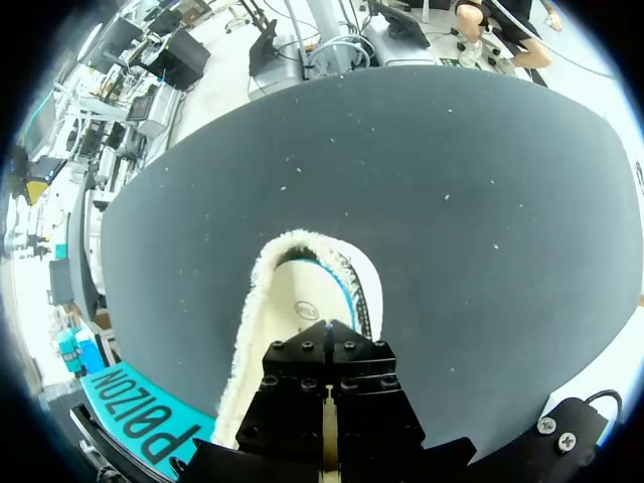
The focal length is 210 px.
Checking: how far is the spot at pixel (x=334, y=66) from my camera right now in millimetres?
707
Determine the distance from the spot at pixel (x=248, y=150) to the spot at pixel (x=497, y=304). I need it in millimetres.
245
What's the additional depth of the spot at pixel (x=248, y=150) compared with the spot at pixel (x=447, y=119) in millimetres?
38
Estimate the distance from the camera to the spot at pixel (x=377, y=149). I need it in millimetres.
141
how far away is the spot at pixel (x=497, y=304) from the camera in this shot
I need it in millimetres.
122
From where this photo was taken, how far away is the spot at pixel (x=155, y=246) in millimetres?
200
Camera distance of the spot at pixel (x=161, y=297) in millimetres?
199
